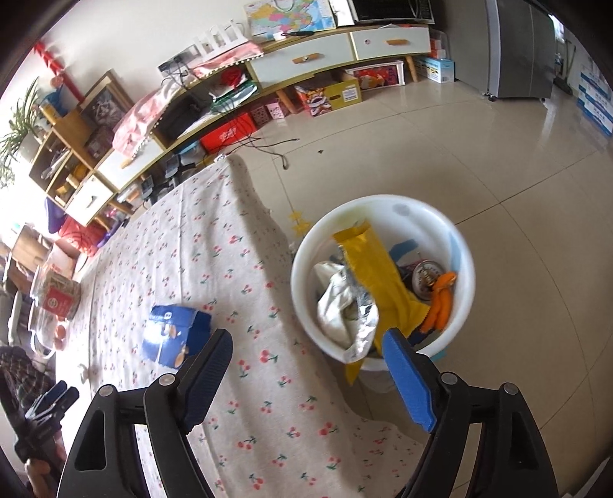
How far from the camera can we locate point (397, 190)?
0.63m

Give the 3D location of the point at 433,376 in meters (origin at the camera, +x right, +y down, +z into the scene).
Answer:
(0.045, 0.039, 0.071)

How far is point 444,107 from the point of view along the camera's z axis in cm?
77.4

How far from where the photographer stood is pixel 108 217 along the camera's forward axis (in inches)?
42.94

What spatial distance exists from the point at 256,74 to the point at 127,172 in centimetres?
80.1

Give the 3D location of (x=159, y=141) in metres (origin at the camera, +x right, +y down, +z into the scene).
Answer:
(-0.710, -0.613, 0.842)

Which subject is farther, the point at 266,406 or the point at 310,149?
the point at 310,149

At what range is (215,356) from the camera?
0.09 metres

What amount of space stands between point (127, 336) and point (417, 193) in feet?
2.48

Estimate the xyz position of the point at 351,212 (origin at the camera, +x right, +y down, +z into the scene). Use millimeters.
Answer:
(50, -67, 266)

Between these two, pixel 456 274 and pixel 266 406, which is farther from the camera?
pixel 456 274

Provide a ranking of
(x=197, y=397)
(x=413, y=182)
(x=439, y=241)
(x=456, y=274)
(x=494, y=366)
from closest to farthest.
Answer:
(x=197, y=397) → (x=456, y=274) → (x=439, y=241) → (x=494, y=366) → (x=413, y=182)

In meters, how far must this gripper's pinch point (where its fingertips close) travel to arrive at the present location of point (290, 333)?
0.09

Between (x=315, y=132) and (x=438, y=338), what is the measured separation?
96.0cm

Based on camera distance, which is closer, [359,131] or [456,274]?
[456,274]

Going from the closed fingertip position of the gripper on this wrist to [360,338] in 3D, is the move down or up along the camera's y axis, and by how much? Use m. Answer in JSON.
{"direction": "down", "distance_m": 0.024}

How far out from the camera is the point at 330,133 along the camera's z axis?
33.54 inches

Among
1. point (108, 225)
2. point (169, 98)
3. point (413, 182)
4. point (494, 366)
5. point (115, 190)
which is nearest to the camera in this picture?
point (494, 366)

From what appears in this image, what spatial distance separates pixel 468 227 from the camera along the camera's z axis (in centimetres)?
51.9

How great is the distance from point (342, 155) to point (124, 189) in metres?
1.16

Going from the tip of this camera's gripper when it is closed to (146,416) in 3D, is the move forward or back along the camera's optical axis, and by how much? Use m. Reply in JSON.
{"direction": "back", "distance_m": 0.081}

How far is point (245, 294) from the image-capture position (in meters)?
0.24

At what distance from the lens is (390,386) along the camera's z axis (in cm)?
32.3

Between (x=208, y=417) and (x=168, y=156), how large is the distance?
4.089ft

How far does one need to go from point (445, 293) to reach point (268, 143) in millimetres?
991

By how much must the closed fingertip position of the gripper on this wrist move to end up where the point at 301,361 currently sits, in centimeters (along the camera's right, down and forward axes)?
(-0.7, 4.6, 7.0)

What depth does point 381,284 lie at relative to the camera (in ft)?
0.68
